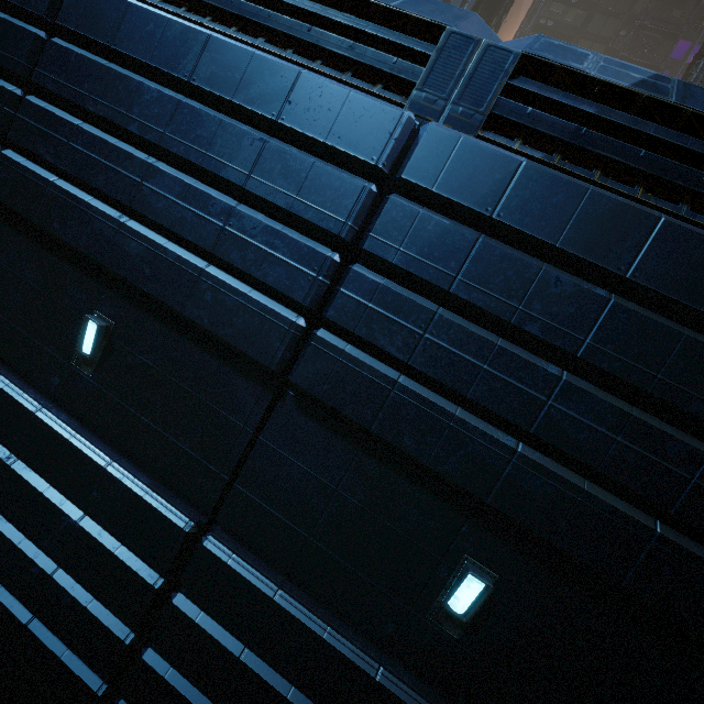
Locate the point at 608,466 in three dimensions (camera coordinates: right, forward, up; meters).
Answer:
(2.68, 3.67, -1.20)

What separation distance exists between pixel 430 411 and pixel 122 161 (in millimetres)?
5516

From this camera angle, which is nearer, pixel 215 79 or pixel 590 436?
pixel 590 436

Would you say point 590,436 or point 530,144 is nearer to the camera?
point 590,436

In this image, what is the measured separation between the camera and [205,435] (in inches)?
194

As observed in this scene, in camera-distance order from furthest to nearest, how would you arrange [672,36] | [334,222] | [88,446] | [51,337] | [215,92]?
[672,36]
[51,337]
[88,446]
[215,92]
[334,222]

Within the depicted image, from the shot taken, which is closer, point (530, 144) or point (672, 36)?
point (530, 144)

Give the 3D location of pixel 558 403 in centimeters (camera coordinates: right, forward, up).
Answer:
(222, 379, -55)

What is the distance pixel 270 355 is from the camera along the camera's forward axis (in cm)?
451

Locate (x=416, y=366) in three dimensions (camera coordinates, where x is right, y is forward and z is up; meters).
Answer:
(0.75, 4.11, -0.17)

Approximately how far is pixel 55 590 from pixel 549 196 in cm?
845

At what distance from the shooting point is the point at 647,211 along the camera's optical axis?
3.64 metres

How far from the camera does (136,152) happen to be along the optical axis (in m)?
5.06

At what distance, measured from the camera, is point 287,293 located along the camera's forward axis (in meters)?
4.48

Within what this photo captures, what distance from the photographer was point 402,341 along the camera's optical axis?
13.6ft

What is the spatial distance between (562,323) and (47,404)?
7.34 meters

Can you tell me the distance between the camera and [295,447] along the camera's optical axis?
4.64m

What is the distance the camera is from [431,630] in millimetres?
4230

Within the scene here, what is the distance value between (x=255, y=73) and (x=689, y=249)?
5.46 m

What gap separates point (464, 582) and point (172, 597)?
3.89m

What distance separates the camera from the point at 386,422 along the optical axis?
4.18 metres

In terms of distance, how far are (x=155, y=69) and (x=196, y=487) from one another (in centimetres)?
595

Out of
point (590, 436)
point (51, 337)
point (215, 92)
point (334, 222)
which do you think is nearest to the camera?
point (590, 436)
